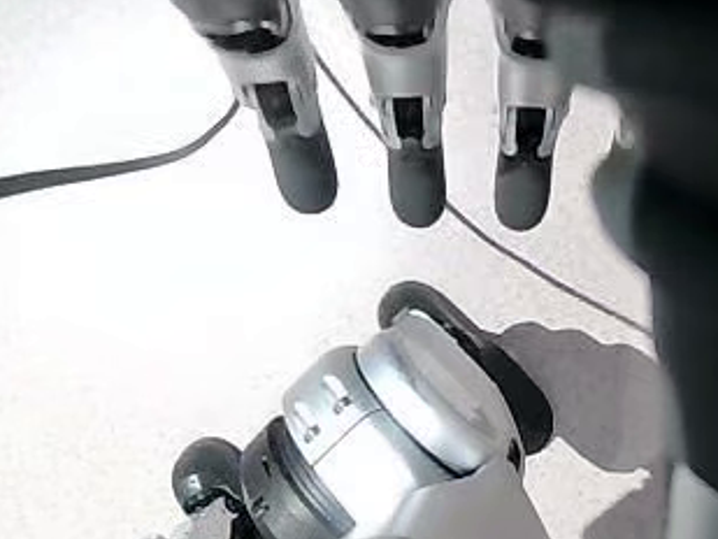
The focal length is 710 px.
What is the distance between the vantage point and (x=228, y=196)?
655mm

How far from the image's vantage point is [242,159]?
654 millimetres

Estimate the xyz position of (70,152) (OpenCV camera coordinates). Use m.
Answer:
(-0.241, -0.095, 0.679)

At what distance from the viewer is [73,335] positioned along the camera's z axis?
0.68 metres

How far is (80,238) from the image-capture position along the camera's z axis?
0.68 metres

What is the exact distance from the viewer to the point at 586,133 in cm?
59.7

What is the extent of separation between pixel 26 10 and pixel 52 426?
0.35 metres

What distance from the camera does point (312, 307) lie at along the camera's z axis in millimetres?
641

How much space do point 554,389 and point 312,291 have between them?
0.23 meters

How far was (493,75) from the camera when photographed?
61.2cm

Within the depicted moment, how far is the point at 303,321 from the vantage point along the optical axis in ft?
2.11

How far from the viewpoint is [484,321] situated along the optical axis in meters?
0.61

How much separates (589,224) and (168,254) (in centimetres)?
36.5

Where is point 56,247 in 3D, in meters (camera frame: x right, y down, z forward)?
(-0.261, -0.015, 0.683)

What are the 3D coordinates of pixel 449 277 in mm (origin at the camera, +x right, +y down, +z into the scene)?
(78, 4, 616)
